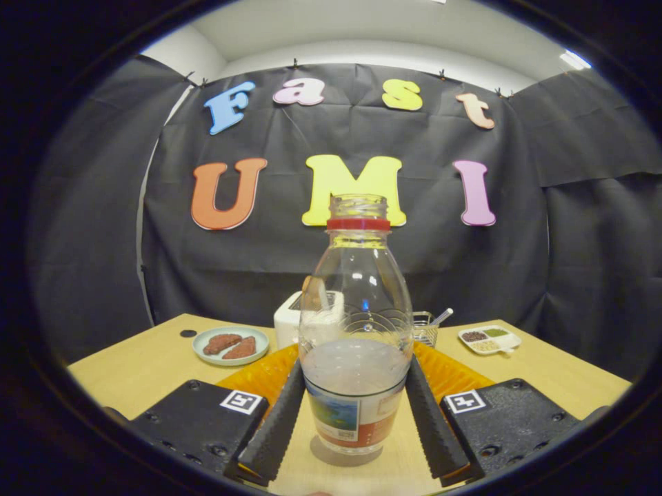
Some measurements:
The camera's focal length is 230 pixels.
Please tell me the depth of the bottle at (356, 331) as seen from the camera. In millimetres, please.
94mm.
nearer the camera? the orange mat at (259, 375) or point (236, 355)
The orange mat at (259, 375).
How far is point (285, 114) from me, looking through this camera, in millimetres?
779mm.
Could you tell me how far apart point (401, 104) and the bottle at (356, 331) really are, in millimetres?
1045mm.
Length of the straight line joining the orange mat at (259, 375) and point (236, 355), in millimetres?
432mm.
